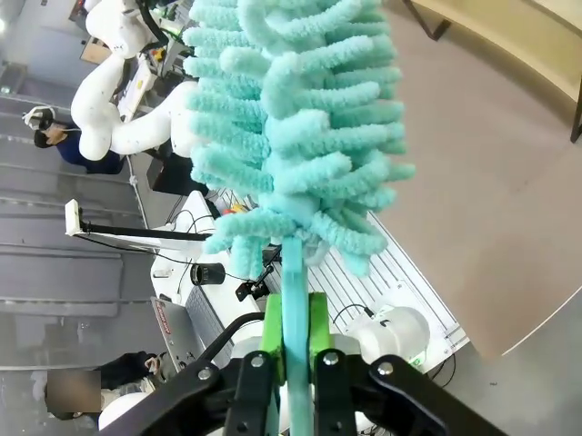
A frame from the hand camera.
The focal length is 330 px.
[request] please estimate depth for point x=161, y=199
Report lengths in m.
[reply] Around 3.56 m
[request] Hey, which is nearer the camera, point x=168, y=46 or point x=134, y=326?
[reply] Point x=168, y=46
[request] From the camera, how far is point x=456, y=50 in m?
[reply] Around 0.60 m
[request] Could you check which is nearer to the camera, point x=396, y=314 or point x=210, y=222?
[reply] Point x=396, y=314
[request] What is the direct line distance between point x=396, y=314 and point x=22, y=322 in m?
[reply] Around 3.45 m
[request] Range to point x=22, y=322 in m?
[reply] Around 2.38 m
